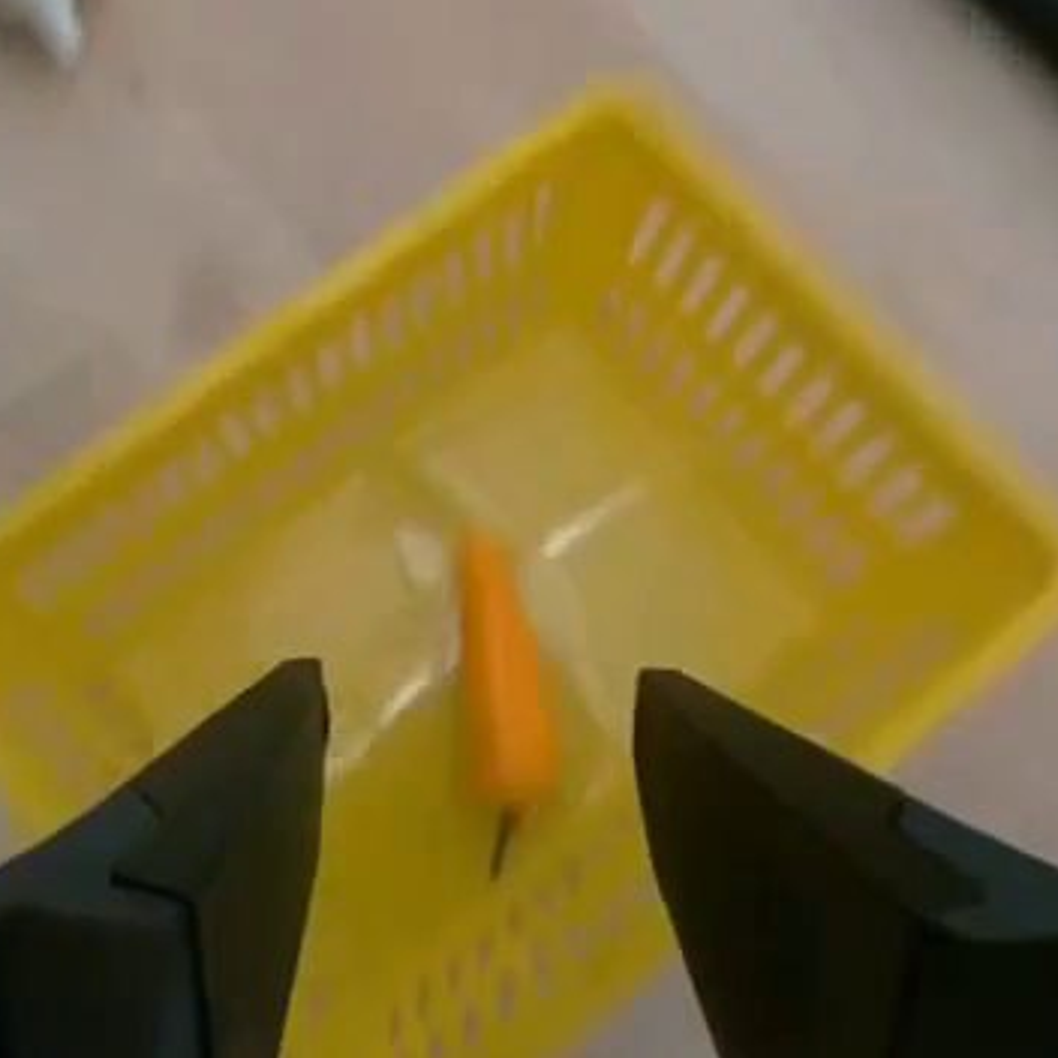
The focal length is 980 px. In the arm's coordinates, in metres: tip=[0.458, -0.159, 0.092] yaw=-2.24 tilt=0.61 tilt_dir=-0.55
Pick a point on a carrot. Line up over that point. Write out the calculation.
Carrot: pixel (497, 704)
Going straight down, the gripper lands at: (488, 732)
Offset right in the picture ≈ 0.002 m
Offset up in the picture ≈ 0.005 m
Picture right, in the arm's axes = (cos(yaw), sin(yaw)) = (cos(-2.24), sin(-2.24)) = (-0.620, -0.784)
Picture up, in the arm's axes = (-sin(yaw), cos(yaw)) = (0.784, -0.620)
Move = offset right × picture right + offset up × picture up = 0.002 × (-0.620, -0.784) + 0.005 × (0.784, -0.620) = (0.003, -0.005) m
Target = tip + move = (0.458, -0.159) + (0.003, -0.005) = (0.461, -0.164) m
Length of the move = √(0.003² + (-0.005)²) = 0.006 m
Lined up already (within 0.02 m)? 0.006 < 0.02, so yes
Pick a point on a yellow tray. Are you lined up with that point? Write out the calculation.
Yellow tray: pixel (876, 440)
Going straight down, the gripper lands at: (488, 732)
Offset right in the picture ≈ 0.065 m
Offset up in the picture ≈ 0.046 m
Picture right, in the arm's axes = (cos(yaw), sin(yaw)) = (cos(-2.24), sin(-2.24)) = (-0.620, -0.784)
Picture up, in the arm's axes = (-sin(yaw), cos(yaw)) = (0.784, -0.620)
Move = offset right × picture right + offset up × picture up = 0.065 × (-0.620, -0.784) + 0.046 × (0.784, -0.620) = (-0.004, -0.079) m
Target = tip + move = (0.458, -0.159) + (-0.004, -0.079) = (0.454, -0.238) m
Length of the move = √((-0.004)² + (-0.079)²) = 0.079 m
Lined up (within 0.02 m)? 0.079 ≥ 0.02, so no
